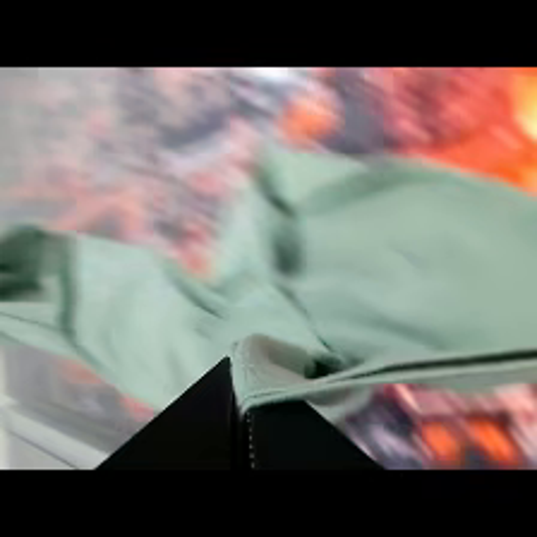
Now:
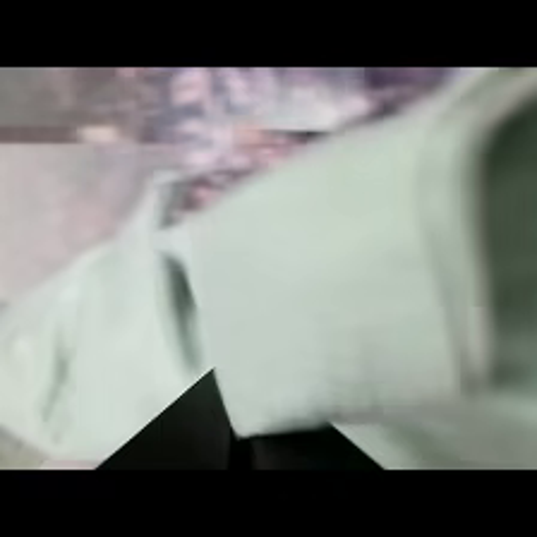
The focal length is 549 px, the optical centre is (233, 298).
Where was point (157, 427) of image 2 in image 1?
on the gripper
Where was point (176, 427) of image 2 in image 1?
on the gripper
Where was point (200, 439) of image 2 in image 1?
on the gripper
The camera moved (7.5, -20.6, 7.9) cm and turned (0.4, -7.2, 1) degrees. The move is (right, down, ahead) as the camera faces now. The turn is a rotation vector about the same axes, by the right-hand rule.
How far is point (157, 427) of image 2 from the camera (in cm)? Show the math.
In image 1: it moves with the camera, so can't triangulate
Depth by eye ≈ 14.0 cm
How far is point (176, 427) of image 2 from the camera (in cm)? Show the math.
In image 1: it moves with the camera, so can't triangulate
Depth by eye ≈ 13.9 cm
